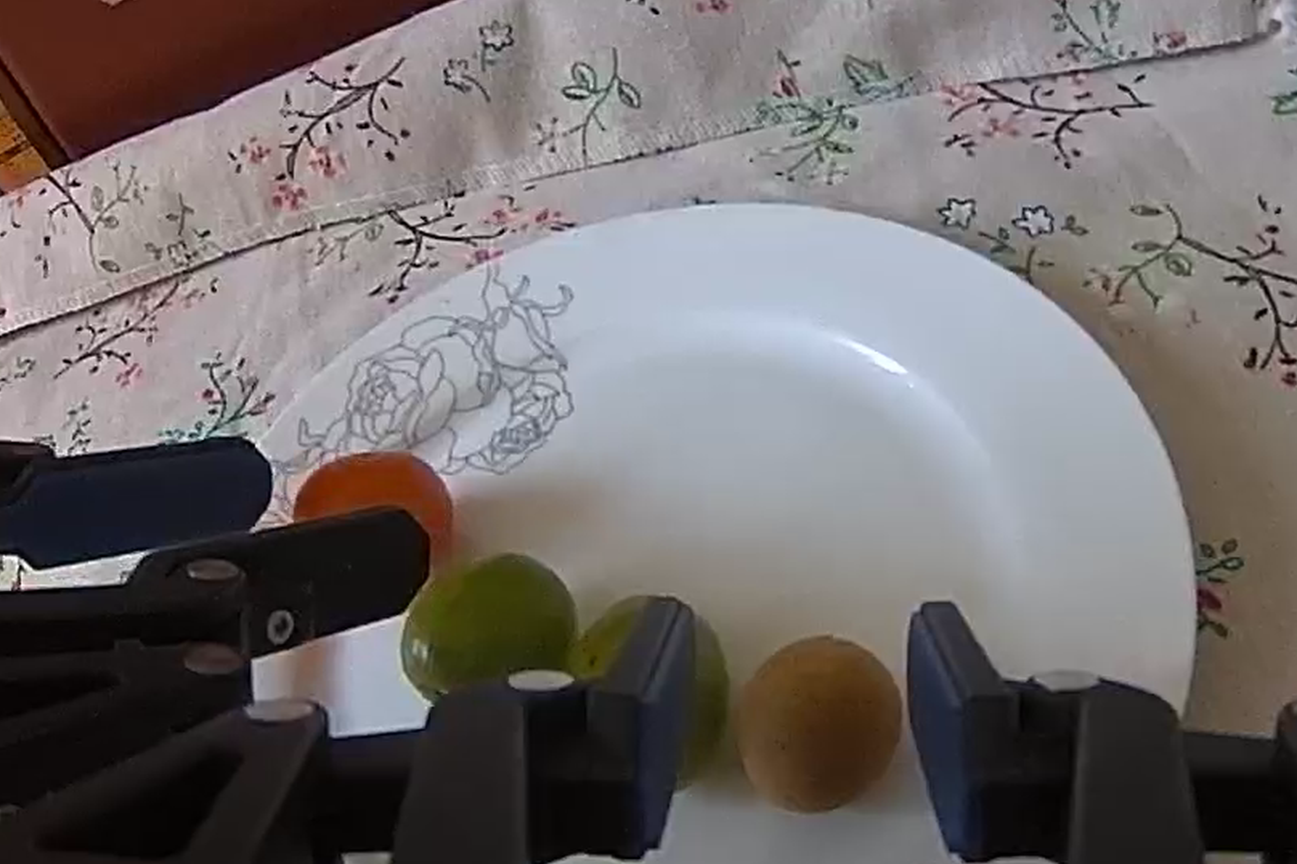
Operator: Is a leftward move in the image the correct choice for getting from the brown round fruit at 821,713 to the green fruit at 490,619?
Robot: yes
Operator: Does a tool sliding straight from the brown round fruit at 821,713 to the green fruit at 490,619 move toward the image's left edge?
Robot: yes
